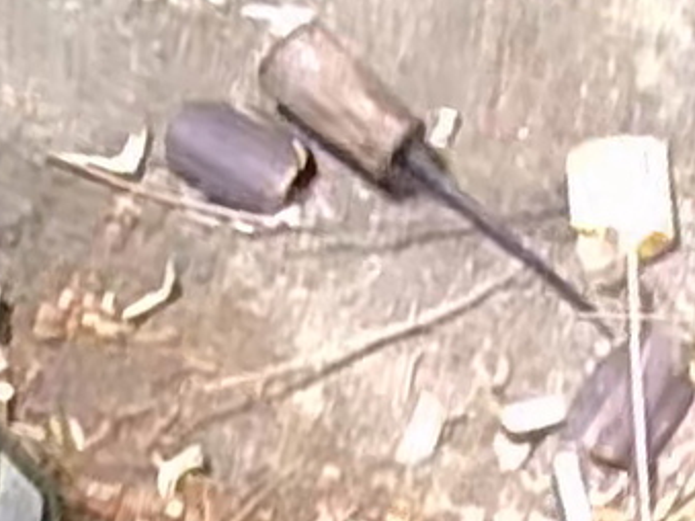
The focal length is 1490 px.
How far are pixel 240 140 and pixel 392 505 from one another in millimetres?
204

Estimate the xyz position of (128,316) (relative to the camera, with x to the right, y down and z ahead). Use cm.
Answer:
(-10.2, 2.7, 70.9)

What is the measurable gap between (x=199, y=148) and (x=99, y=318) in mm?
100

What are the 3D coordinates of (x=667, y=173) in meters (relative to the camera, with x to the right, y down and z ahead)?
(0.157, -0.043, 0.727)

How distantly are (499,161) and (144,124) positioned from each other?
177mm

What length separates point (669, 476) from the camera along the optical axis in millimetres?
658

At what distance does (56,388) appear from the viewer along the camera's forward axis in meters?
0.696

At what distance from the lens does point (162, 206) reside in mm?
734

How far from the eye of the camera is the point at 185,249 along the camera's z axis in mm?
724

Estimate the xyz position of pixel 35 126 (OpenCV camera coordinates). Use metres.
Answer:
(-0.154, -0.066, 0.758)

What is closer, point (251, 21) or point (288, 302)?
point (288, 302)

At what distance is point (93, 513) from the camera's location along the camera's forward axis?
0.664m

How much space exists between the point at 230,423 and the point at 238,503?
3.8cm

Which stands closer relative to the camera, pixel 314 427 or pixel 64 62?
pixel 314 427

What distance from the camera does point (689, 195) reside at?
2.370 ft

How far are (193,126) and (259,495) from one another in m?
0.196

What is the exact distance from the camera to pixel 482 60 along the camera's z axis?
0.770 metres

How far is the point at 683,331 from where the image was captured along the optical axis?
68.9cm

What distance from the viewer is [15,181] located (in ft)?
2.442

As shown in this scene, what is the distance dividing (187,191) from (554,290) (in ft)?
0.607

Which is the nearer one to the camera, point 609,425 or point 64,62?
point 609,425
